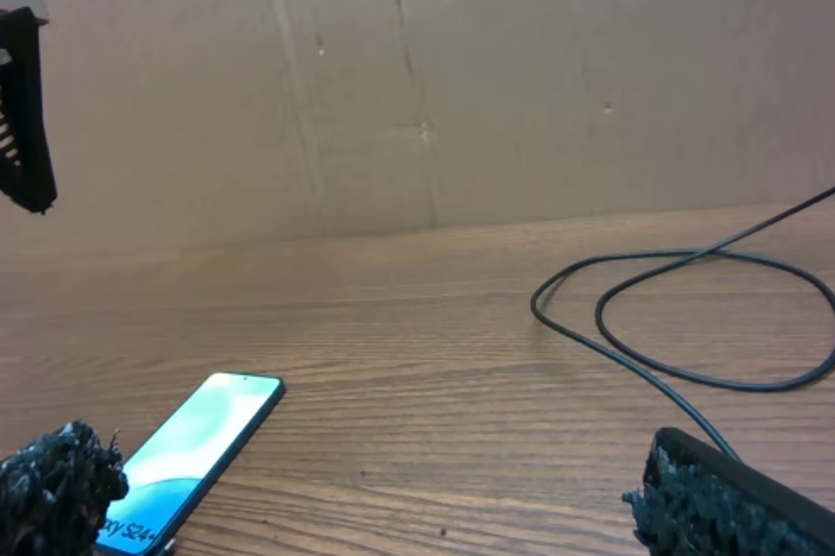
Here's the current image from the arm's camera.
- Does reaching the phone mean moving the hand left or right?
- left
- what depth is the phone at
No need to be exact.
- 38 cm
